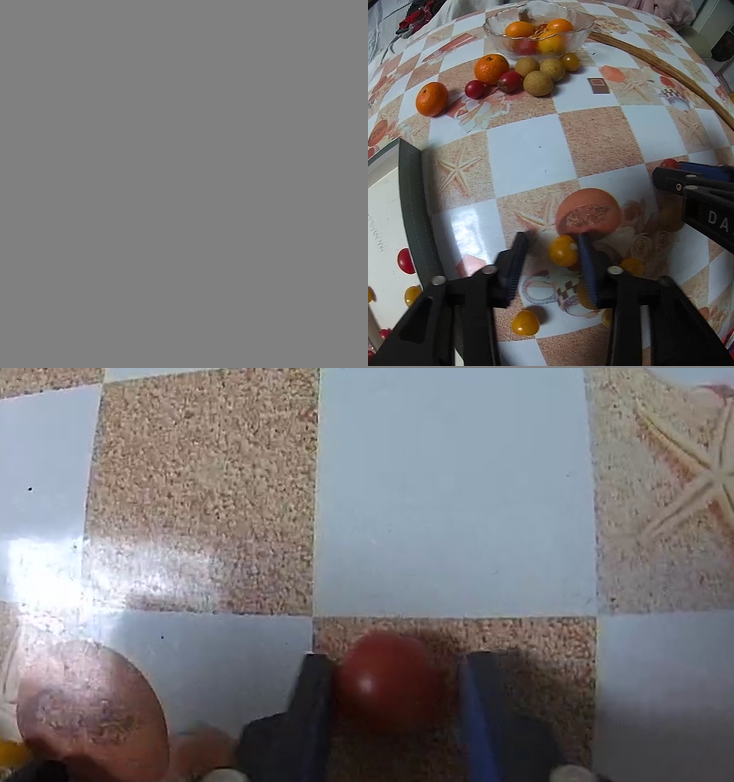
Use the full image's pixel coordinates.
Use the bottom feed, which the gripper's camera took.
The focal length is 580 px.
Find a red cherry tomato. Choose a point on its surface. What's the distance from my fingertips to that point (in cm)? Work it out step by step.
Where the fingertips would meet: pixel (398, 686), depth ~ 12.9 cm
Red cherry tomato: pixel (391, 681), depth ~ 11.1 cm
Forward = object depth - fingertip depth = 11.1 - 12.9 = -1.8 cm
Right of the fingertips ~ -0.2 cm
Down from the fingertips ~ -0.6 cm
Total distance = sqrt(forward**2 + right**2 + down**2) = sqrt((-1.8)**2 + (-0.2)**2 + (-0.6)**2) = 1.9 cm
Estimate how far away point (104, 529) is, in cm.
14.1
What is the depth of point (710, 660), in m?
0.122
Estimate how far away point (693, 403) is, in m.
0.131
